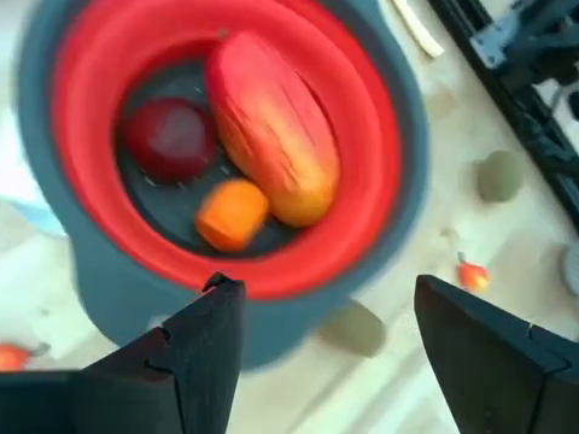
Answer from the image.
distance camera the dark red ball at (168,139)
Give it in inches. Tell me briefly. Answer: The dark red ball at (168,139) sits 8.2 in from the camera.
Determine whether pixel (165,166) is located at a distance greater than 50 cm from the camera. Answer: no
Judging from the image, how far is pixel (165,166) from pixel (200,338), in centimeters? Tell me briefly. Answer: Measured in 3D, the distance from pixel (165,166) to pixel (200,338) is 16.5 cm.
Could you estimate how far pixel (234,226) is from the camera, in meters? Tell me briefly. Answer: Pixel (234,226) appears at a camera distance of 0.214 m.
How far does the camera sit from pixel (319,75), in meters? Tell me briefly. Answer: Relative to the camera, pixel (319,75) sits at a depth of 0.245 m.
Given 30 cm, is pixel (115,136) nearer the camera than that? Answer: yes
